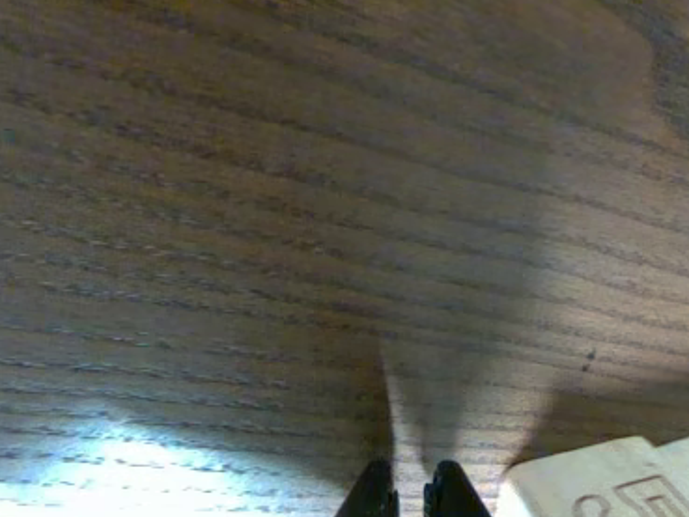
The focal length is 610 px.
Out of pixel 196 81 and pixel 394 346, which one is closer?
pixel 196 81

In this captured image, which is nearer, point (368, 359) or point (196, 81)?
point (196, 81)

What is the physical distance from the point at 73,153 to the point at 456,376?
59mm

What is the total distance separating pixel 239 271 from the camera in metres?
0.07

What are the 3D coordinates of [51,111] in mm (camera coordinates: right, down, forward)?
(-28, -14, 63)

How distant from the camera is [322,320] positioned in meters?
0.08

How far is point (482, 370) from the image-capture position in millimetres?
92

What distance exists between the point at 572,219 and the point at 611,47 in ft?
0.08

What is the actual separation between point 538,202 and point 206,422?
54mm

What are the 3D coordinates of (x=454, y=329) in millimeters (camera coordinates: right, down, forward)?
(16, 10, 87)

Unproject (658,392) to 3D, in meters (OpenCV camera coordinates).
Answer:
(0.058, 0.025, 0.106)

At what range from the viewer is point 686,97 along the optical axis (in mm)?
80

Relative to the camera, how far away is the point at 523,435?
10.1 cm

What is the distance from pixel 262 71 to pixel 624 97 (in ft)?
0.15

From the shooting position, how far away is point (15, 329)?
0.234ft

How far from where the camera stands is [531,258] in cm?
8.5

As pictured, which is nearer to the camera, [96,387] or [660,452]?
[96,387]

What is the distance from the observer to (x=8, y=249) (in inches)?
2.66

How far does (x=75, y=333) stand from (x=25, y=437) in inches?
0.64

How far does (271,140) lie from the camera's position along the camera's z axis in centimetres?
6.9

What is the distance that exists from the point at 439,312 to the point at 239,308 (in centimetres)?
2.8
